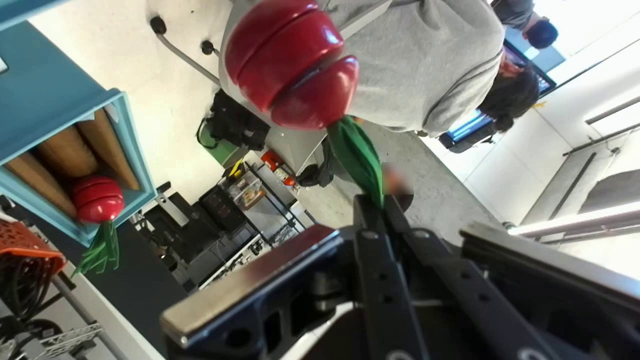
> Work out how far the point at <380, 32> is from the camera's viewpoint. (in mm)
950
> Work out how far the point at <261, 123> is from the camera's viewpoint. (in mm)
2269
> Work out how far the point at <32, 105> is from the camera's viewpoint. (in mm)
249
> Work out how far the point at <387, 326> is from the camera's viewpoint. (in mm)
78
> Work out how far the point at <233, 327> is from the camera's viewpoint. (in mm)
87
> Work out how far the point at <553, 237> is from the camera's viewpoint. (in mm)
4400
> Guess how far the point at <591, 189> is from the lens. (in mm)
4763
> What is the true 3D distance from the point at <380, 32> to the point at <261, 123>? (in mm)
1417
